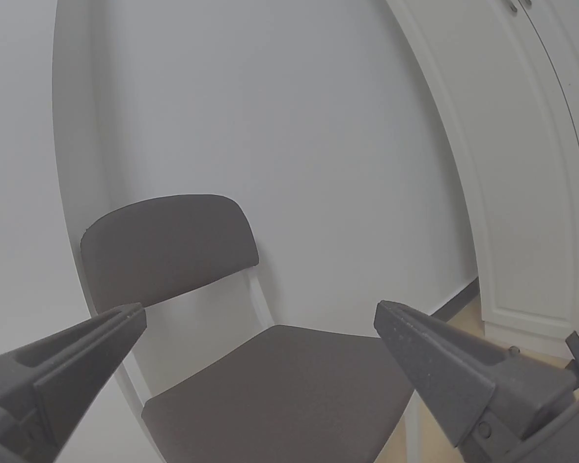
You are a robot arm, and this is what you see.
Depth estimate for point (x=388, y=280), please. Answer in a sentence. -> Seen from the camera, point (x=388, y=280) lies at a depth of 93 centimetres.
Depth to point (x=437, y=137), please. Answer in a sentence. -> Point (x=437, y=137) has a depth from the camera of 101 centimetres.
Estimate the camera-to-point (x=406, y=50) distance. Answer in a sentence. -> Point (x=406, y=50) is at a depth of 96 centimetres.
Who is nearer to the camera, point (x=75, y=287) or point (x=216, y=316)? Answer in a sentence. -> Out of point (x=75, y=287) and point (x=216, y=316), closest to the camera is point (x=75, y=287).
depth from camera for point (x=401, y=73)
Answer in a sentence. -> Along the camera's viewing axis, point (x=401, y=73) is 95 centimetres out.
